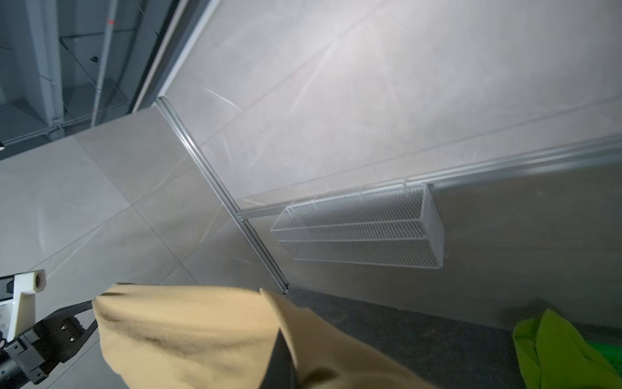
- What's the length of the vector from the spot at pixel [463, 112] to the spot at pixel [136, 184]?
A. 39.1 centimeters
B. 59.7 centimeters
C. 91.3 centimeters
- C
- What's the length of the vector from the spot at pixel [556, 168] to the spot at pixel [376, 214]?
A. 28.8 centimeters
B. 13.1 centimeters
- A
- What's the length of the vector from the spot at pixel [157, 170] to the spot at pixel [543, 254]?
A. 107.0 centimeters
B. 48.9 centimeters
- A
- Find the distance between the spot at pixel [157, 170] and the camera.
A. 53.1 centimeters
B. 78.8 centimeters
C. 35.8 centimeters
D. 117.0 centimeters
- B
- Along the viewing direction, how far away is the spot at pixel [543, 254]?
A. 9.9 centimeters
B. 4.8 centimeters
C. 42.7 centimeters
D. 20.6 centimeters
- C
